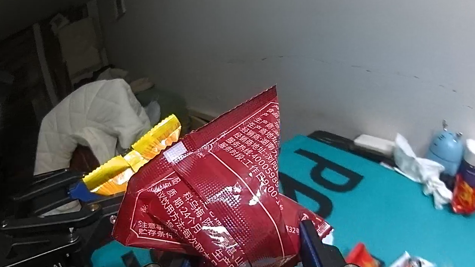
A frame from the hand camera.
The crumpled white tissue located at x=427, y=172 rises 54 mm from the table.
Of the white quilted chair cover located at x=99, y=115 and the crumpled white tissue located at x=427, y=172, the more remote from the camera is the white quilted chair cover.
